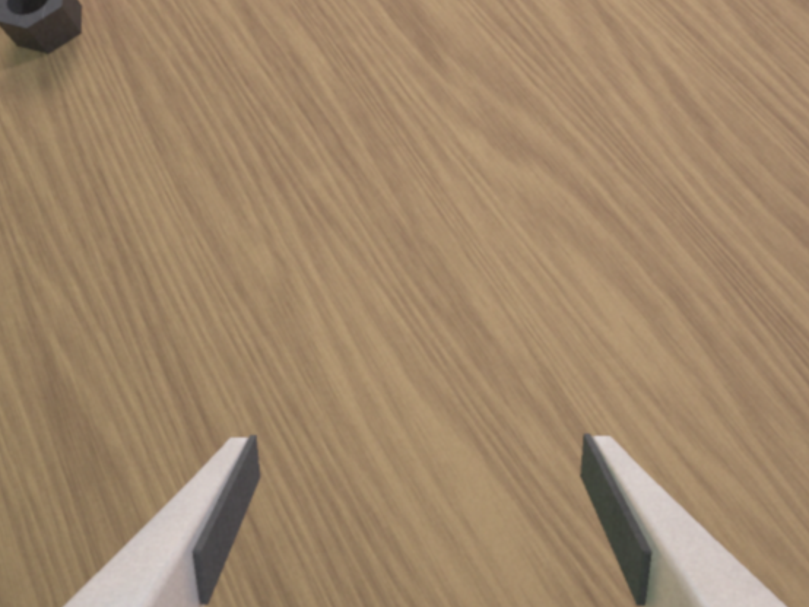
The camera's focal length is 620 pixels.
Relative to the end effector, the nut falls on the left.
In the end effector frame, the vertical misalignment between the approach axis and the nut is 4.0 inches up.
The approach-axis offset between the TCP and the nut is 7.8 inches.
